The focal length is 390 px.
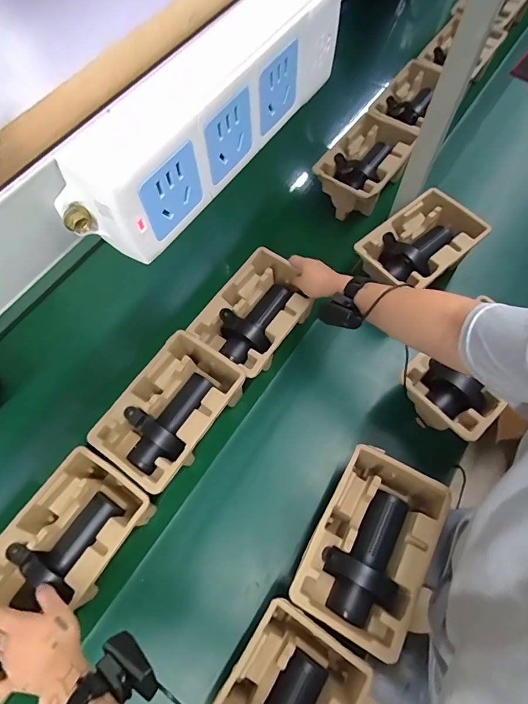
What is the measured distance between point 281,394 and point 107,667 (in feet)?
1.68

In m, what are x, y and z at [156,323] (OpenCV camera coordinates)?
(-0.397, -0.105, 1.462)

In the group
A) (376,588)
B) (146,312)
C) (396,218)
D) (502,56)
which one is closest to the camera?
(376,588)

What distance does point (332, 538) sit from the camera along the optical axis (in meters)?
0.54

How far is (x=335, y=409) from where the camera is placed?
2.669 ft

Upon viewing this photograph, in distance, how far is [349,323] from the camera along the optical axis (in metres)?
0.56

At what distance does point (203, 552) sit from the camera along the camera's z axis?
0.76m

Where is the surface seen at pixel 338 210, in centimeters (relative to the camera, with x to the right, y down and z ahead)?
(16.6, -31.3, 87.4)

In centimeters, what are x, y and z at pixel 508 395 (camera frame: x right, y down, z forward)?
(24.4, 4.4, 39.4)

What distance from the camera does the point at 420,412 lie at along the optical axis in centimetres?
65.0

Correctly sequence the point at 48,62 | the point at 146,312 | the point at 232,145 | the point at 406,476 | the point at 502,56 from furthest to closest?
the point at 146,312
the point at 502,56
the point at 406,476
the point at 48,62
the point at 232,145

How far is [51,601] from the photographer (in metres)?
0.48

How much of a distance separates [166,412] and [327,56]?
544 millimetres

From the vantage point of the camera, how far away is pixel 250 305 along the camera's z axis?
0.70 m

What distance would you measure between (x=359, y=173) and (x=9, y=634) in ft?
3.03

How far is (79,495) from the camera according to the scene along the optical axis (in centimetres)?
57.8

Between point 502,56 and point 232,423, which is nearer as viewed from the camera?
point 232,423

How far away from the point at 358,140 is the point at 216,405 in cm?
67.7

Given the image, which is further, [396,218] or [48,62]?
[396,218]

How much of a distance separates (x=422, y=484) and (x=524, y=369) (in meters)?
0.28

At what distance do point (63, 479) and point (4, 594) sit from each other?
0.528ft

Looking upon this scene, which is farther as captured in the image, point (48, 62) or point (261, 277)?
point (261, 277)

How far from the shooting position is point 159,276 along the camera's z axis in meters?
1.36
